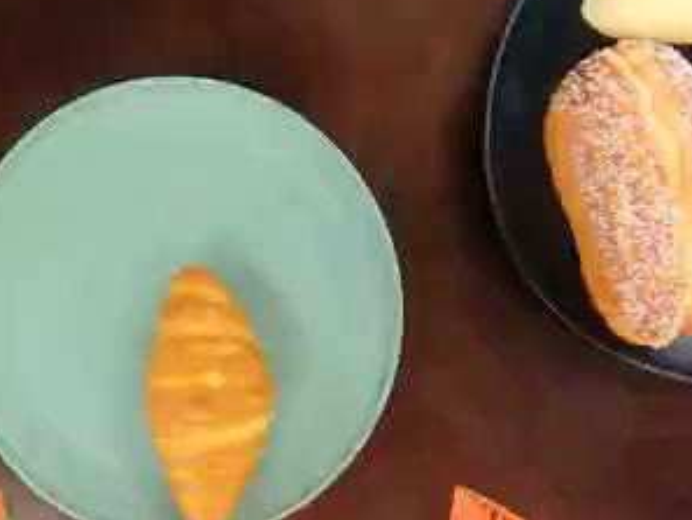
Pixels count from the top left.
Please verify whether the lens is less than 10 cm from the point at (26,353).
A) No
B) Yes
A

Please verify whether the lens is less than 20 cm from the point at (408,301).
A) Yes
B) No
B

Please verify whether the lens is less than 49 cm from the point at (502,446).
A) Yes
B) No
A

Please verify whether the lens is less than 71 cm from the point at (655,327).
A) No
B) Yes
B

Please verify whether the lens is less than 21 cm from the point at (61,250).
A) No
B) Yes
A

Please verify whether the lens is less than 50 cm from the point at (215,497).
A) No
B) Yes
B

